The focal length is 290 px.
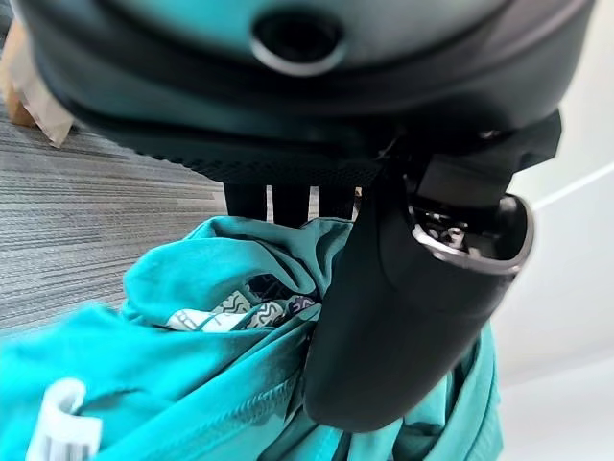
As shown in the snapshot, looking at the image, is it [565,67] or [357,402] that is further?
[357,402]

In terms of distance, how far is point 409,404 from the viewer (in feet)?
0.275

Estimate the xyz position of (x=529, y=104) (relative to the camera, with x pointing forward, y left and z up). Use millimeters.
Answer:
(57, -41, 27)

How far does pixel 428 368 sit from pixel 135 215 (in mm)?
877

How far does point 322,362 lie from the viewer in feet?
0.280

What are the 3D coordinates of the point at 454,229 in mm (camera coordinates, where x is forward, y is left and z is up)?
(65, -30, 3)

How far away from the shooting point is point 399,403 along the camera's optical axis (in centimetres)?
8.3

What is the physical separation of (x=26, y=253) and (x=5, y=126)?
14.56 inches

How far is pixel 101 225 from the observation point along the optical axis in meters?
0.716

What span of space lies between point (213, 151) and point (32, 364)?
112 millimetres

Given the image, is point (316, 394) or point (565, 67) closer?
point (565, 67)

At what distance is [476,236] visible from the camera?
66 mm

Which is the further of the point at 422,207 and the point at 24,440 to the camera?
the point at 24,440

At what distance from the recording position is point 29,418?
9.8 cm

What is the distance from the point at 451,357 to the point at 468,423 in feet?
0.161

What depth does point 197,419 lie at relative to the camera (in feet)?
0.279

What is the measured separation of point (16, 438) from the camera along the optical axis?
0.095 m

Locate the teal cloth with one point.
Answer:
[192,384]
